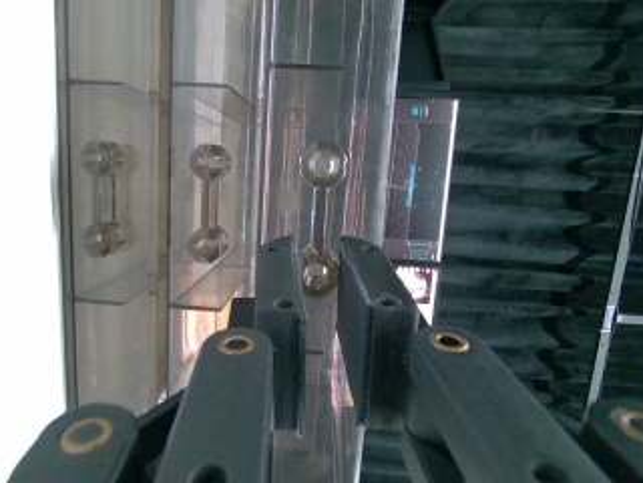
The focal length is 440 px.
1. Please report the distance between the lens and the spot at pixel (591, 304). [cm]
About 174.9 cm.
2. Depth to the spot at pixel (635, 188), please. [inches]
About 65.3 in.
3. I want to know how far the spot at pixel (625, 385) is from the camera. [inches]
About 71.0 in.
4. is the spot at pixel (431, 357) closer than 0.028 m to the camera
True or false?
False.
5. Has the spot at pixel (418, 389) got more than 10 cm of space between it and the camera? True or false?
False.
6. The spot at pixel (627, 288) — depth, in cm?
About 173.3 cm.
